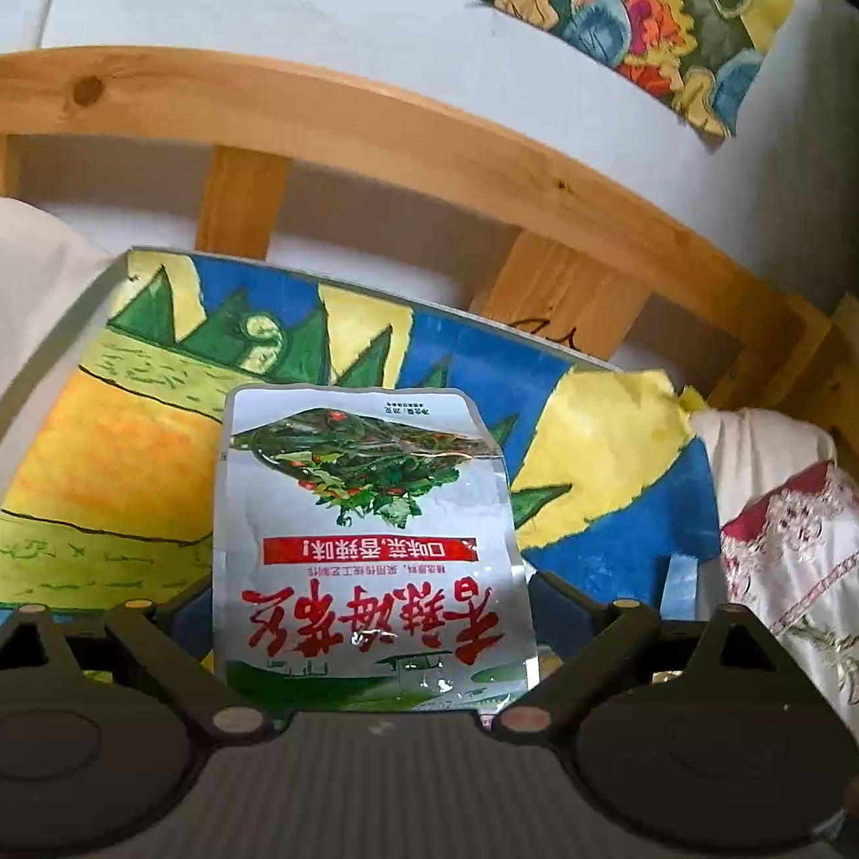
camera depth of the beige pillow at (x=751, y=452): 27 centimetres.
